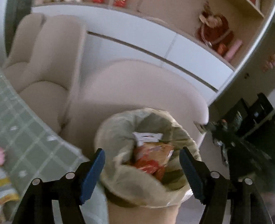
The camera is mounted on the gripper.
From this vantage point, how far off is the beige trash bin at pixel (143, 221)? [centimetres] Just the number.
31.1
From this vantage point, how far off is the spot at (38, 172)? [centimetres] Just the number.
15.6
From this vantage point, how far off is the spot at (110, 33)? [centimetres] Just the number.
65.3
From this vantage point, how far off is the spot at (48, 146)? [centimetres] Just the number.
19.5
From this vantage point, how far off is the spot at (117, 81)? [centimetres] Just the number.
27.9
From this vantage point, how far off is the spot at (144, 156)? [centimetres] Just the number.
21.9
